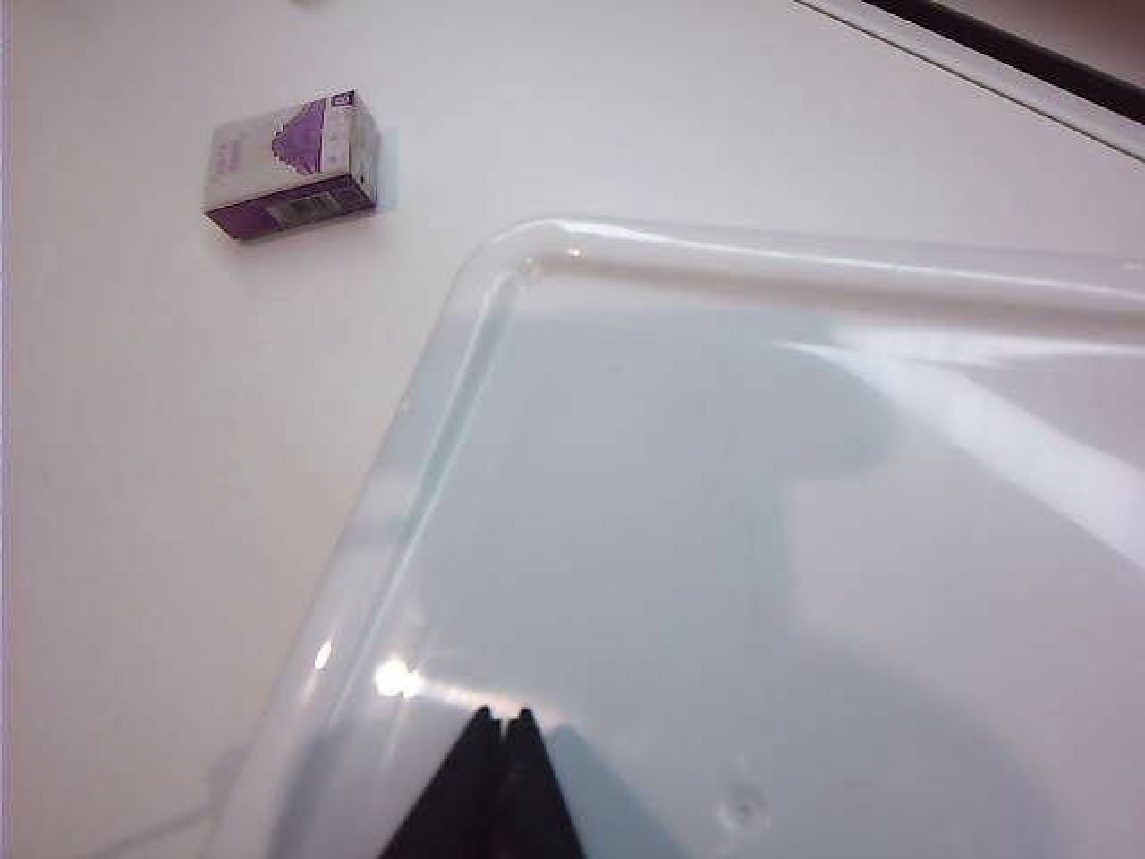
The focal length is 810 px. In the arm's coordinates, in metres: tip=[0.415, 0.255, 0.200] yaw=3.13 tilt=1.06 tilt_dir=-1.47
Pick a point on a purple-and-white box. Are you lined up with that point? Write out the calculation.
Purple-and-white box: at (290, 165)
Spot straight below the gripper: (662, 819)
Gap right in the image ~ -0.161 m
Gap up in the image ~ 0.265 m
Image right, in the arm's axes = (cos(yaw), sin(yaw)) = (cos(3.13), sin(3.13)) = (-1.000, 0.012)
Image up, in the arm's axes = (-sin(yaw), cos(yaw)) = (-0.012, -1.000)
Move = gap right * image right + gap up * image up = -0.161 * (-1.000, 0.012) + 0.265 * (-0.012, -1.000) = (0.158, -0.267) m
New position = tip + move = (0.415, 0.255) + (0.158, -0.267) = (0.573, -0.012) m
Length of the move = sqrt(0.158**2 + (-0.267)**2) = 0.310 m
Lined up (within 0.02 m)? 0.310 >= 0.02, so no
